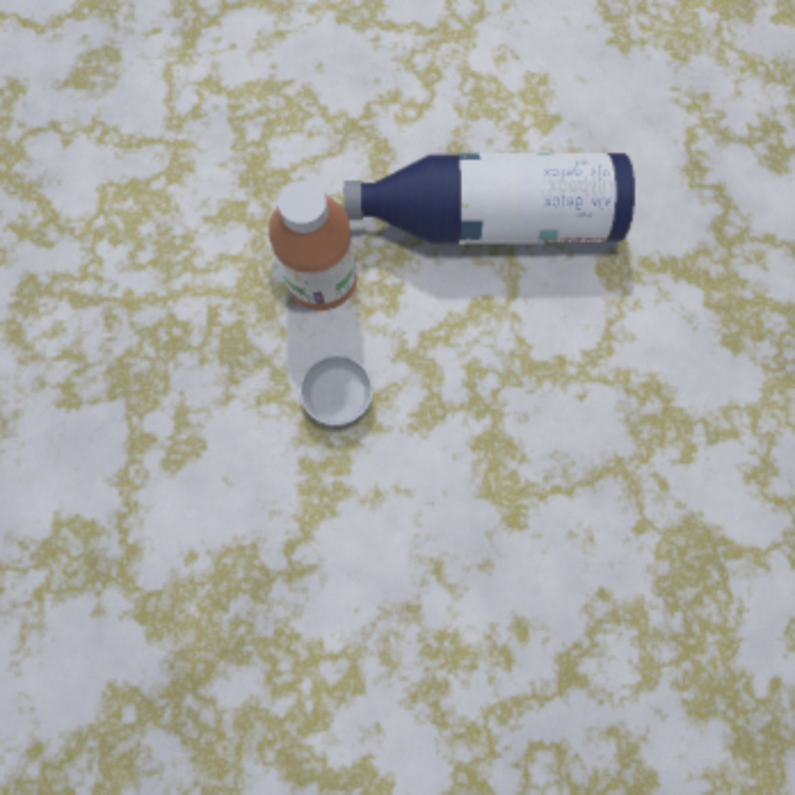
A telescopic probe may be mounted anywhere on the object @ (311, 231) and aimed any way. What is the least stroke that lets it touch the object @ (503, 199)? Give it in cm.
1.2 cm
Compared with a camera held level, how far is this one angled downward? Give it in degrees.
76 degrees
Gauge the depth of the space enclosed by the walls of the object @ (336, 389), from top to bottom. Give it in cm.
1.4 cm
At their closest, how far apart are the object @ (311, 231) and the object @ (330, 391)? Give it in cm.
4.3 cm
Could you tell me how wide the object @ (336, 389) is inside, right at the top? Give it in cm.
5.0 cm
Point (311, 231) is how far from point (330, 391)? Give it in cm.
12.9 cm
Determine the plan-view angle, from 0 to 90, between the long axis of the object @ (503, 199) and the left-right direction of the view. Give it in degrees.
1 degree
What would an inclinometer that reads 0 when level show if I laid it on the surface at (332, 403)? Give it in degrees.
1 degree
